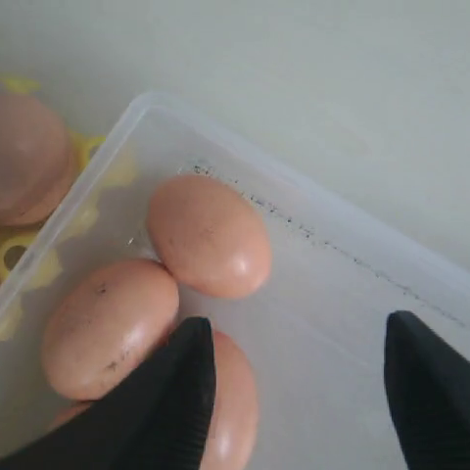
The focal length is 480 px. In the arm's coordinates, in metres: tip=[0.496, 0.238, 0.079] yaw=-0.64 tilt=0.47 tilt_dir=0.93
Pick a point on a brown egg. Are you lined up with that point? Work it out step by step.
Brown egg: pixel (208, 234)
Spot straight below the gripper: (289, 315)
Offset right in the image: about -0.033 m
Offset up in the image: about 0.033 m
Image right, in the arm's axes = (cos(yaw), sin(yaw)) = (cos(-0.64), sin(-0.64)) = (0.802, -0.597)
Image up, in the arm's axes = (-sin(yaw), cos(yaw)) = (0.597, 0.802)
Move = offset right * image right + offset up * image up = -0.033 * (0.802, -0.597) + 0.033 * (0.597, 0.802) = (-0.007, 0.046) m
Target = tip + move = (0.496, 0.238) + (-0.007, 0.046) = (0.489, 0.284) m
Length of the move = sqrt((-0.007)^2 + 0.046^2) = 0.047 m
Lined up (within 0.02 m)? 0.047 >= 0.02, so no
